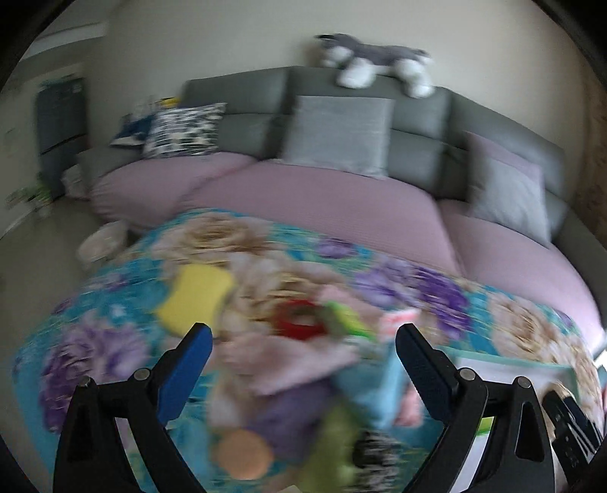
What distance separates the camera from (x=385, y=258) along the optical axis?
394 millimetres

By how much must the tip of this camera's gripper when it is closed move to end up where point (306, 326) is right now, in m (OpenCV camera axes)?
(0.005, 0.038, 0.122)

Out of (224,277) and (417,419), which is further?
(224,277)

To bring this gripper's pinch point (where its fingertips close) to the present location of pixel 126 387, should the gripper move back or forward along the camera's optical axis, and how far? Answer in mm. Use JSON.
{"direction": "back", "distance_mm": 78}

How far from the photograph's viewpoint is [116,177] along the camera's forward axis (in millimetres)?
784

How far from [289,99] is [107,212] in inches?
40.83

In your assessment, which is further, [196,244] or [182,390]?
[196,244]

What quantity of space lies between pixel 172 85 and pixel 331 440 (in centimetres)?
205.8

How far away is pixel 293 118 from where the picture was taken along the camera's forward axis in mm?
831

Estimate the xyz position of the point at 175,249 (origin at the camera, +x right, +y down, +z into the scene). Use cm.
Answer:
(-21.8, -2.0, 35.9)

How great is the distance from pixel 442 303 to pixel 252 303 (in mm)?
281

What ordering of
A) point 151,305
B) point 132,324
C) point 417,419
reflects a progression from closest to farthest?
point 417,419 < point 132,324 < point 151,305

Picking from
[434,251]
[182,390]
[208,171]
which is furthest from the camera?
[208,171]

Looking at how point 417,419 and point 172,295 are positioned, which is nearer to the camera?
point 417,419

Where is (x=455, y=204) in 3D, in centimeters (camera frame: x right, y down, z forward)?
(58.5, -21.7, 73.1)

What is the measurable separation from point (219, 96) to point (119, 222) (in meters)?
0.89

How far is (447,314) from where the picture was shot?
0.29m

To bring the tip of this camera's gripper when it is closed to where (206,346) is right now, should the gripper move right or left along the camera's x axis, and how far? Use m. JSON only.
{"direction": "left", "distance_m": 0.046}

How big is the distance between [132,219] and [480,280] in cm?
109.5

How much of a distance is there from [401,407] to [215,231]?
399 millimetres

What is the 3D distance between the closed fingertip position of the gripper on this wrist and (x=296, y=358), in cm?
7.3

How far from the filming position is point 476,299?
0.32 metres

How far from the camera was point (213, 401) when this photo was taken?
0.19m

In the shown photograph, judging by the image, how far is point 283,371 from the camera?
0.595 ft

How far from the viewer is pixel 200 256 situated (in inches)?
13.74

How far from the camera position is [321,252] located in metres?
0.39

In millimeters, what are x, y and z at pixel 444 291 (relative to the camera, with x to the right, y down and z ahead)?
(233, 50, 331)
